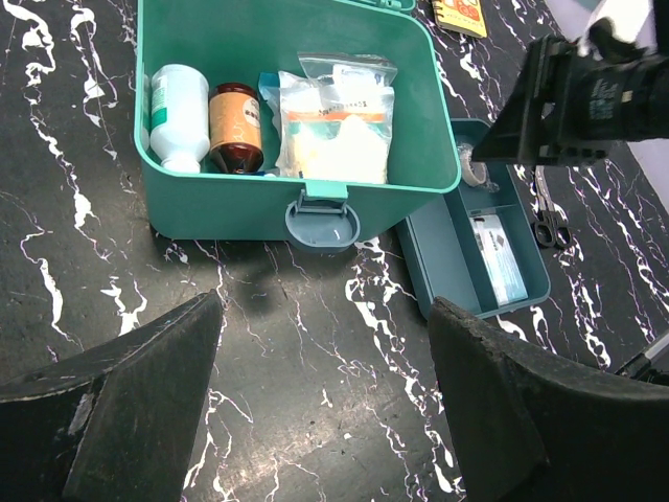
The white bottle at (180, 101), left of the hand or right of it?
Answer: left
Measured only along the gripper's pointing direction, how far away from the fingertips is the white bottle at (180, 101) (millimeters)?
Answer: about 212mm
Ignoring left-right and up-down, how far ahead of the fingers along the approach axis is the brown jar (millimeters)?
Answer: about 191mm
How much do the fingers need to go left or right to get in line with the brown jar (millimeters)?
Answer: 73mm to the left
